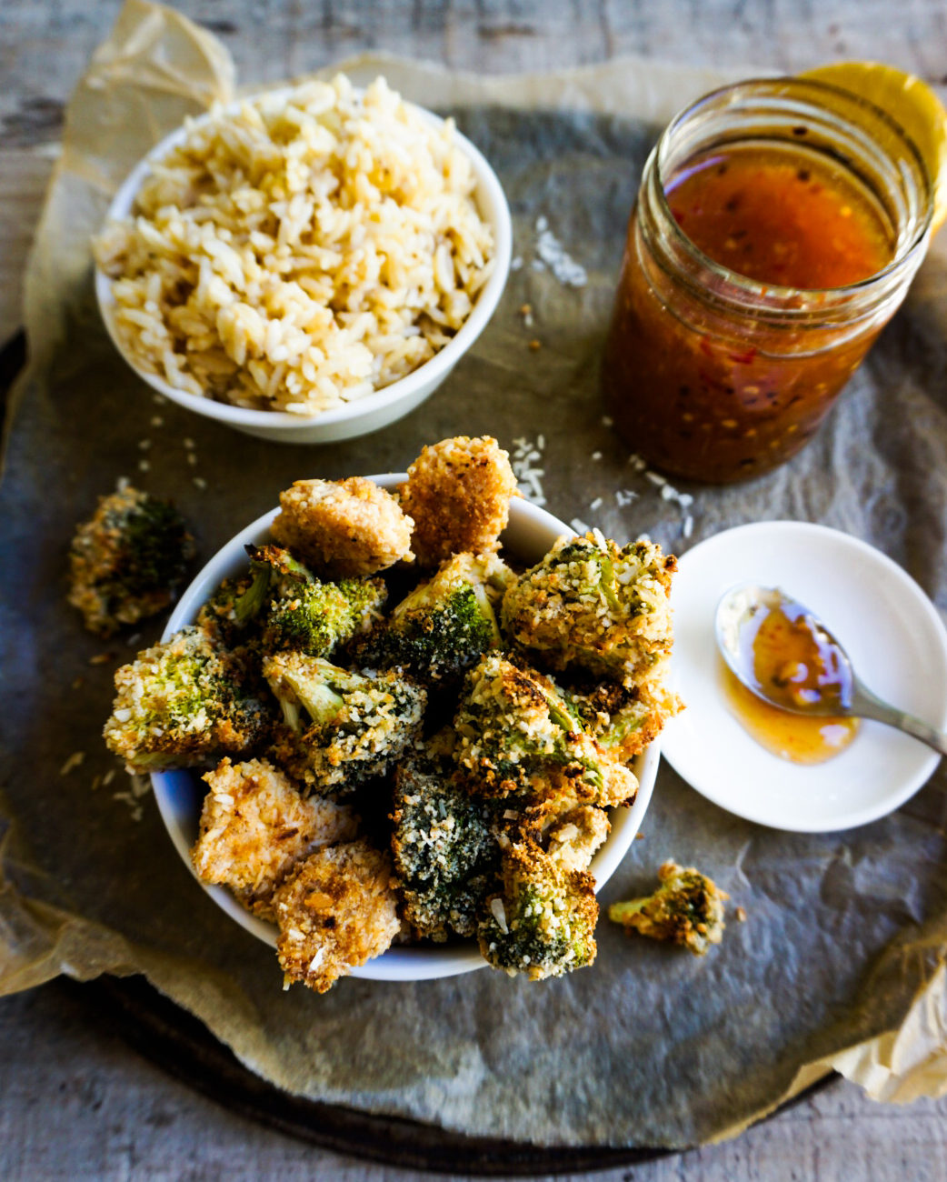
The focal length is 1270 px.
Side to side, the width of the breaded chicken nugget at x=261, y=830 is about 4.0 centimetres.
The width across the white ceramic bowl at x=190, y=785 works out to 13.5 centimetres.
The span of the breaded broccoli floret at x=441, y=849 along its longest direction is 4.4 centimetres.
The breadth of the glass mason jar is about 8.0 centimetres.
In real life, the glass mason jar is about 12.6 centimetres long.
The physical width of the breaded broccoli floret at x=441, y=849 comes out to 2.5 centimetres.
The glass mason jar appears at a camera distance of 35.9 centimetres.
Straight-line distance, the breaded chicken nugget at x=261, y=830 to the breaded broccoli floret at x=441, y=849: 4.4 centimetres.
